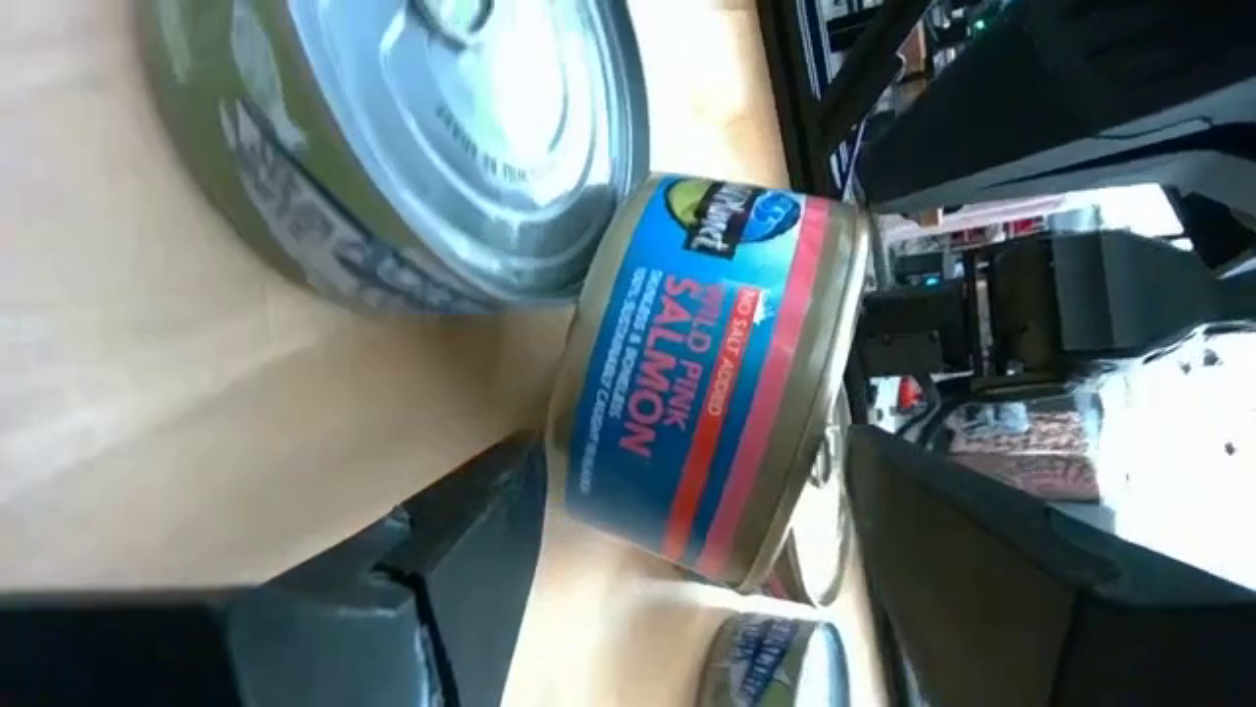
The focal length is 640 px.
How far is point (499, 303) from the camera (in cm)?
10.2
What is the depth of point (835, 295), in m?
0.101
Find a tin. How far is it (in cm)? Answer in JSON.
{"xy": [413, 140], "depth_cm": 8.7}
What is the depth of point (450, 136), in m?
0.093
